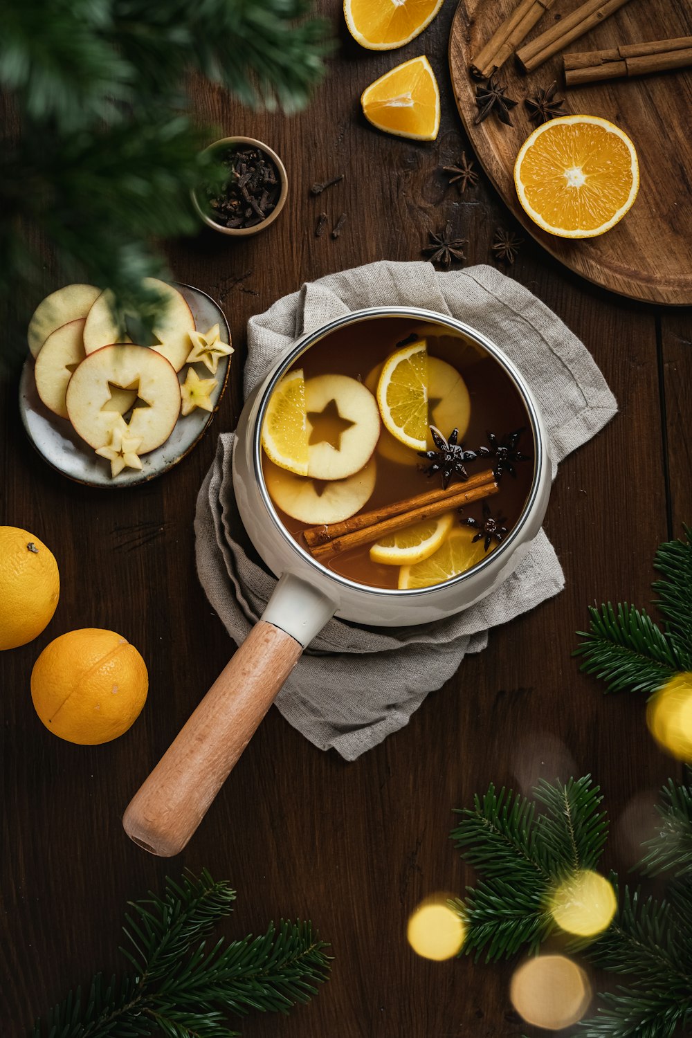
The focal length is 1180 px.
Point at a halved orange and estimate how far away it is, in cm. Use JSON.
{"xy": [577, 176], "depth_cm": 72.7}
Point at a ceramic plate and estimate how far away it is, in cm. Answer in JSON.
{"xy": [155, 461], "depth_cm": 71.7}
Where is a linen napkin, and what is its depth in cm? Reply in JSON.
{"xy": [419, 655], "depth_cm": 72.2}
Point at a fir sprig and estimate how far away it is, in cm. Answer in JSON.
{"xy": [524, 861], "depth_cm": 71.5}
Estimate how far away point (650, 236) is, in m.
0.74
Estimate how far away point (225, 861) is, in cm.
73.1
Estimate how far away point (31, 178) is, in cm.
41.6
